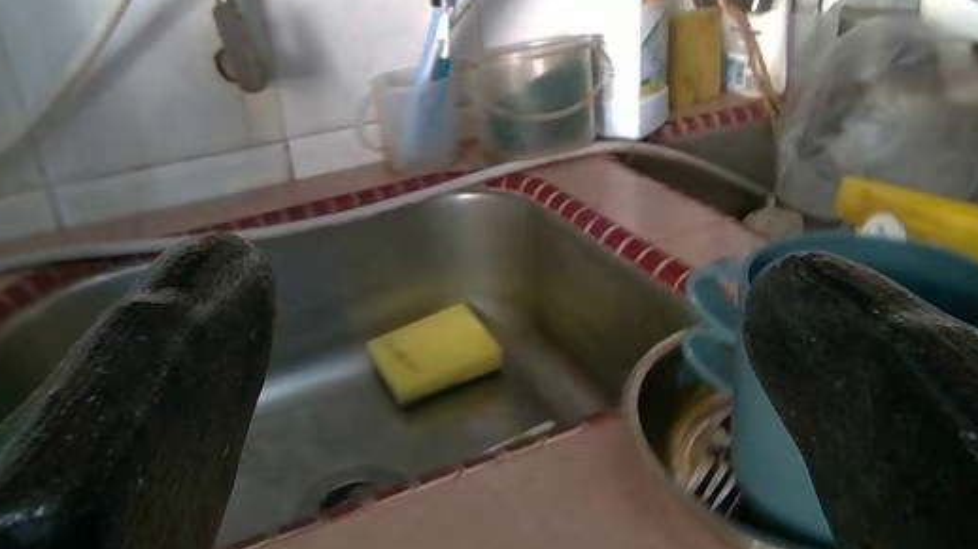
Would the handle at pixel (707, 349) need a longer hook than the yellow sponge at pixel (446, 349) to pull it in to the camera? no
In a frame centered on the yellow sponge at pixel (446, 349) with image x pointing right, is the x coordinate of the handle at pixel (707, 349) positive or negative? positive
Is the claim 'the yellow sponge at pixel (446, 349) is nearer the camera than the handle at pixel (707, 349)' false? yes
Which side of the shallow round steel dish at pixel (676, 419) would you tap to send it away from the middle of the picture, right or left? left
Were the wrist camera rolled upside down about its lens axis, would the yellow sponge at pixel (446, 349) show up to the left or right of the handle at pixel (707, 349)? right
